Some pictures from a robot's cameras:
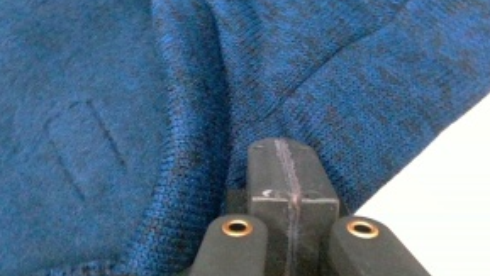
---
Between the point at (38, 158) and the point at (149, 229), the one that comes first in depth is the point at (149, 229).
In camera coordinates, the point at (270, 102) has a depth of 4.4 inches.
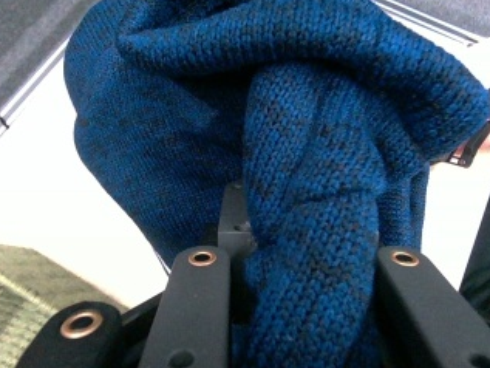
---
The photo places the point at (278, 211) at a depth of 3.0 inches.
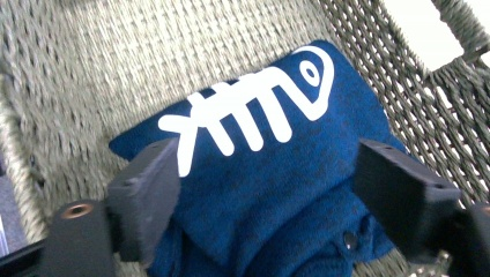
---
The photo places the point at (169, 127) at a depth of 6.3 inches.
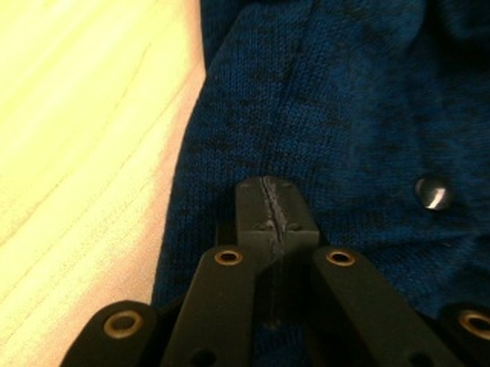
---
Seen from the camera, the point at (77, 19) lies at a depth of 5.5 inches.
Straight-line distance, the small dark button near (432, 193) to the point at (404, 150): 0.8 inches.
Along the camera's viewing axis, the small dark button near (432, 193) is 4.7 inches out.
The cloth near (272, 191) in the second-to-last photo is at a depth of 6.4 inches.
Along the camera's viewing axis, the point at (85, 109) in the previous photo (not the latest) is 7.5 inches out.
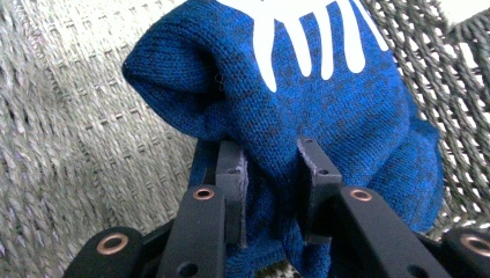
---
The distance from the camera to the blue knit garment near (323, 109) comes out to 4.4 inches.
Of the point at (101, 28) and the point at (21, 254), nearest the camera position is the point at (21, 254).
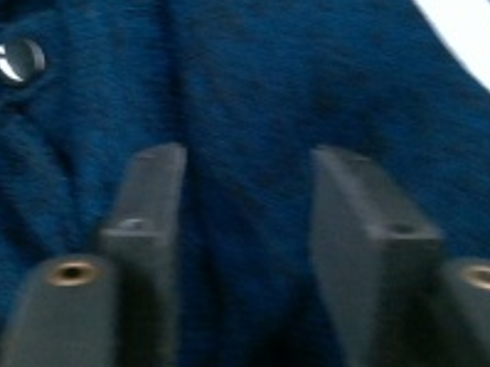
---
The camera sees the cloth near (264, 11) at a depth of 5.7 inches.
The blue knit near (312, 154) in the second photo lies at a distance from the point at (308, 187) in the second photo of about 0.3 inches.
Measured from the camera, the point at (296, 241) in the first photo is 3.0 inches away.
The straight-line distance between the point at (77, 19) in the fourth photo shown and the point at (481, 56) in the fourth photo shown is 6.8 inches.
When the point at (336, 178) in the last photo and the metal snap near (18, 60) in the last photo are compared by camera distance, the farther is the metal snap near (18, 60) in the last photo.
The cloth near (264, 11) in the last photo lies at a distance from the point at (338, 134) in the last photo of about 1.6 inches.
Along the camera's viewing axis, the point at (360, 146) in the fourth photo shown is 5.0 inches out.
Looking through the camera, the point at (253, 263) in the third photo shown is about 6.1 inches away.
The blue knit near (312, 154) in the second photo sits 3.0 inches from the camera.
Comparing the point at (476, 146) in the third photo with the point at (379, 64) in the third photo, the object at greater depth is the point at (379, 64) in the third photo.
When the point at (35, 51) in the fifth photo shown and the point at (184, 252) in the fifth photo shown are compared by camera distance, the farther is the point at (35, 51) in the fifth photo shown.
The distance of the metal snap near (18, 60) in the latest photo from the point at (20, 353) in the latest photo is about 4.1 inches.
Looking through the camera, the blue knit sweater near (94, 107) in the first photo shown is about 4.9 inches away.
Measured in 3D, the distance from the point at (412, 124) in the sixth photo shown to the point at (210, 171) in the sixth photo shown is 2.0 inches.
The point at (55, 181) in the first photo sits 4.2 inches from the camera.
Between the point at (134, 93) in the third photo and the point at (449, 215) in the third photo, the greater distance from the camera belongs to the point at (134, 93) in the third photo.
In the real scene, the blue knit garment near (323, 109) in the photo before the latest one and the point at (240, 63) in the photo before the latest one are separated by 1.9 inches, point to point.
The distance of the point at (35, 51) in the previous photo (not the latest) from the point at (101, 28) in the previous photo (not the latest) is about 1.8 inches.
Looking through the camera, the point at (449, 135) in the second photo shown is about 3.1 inches away.
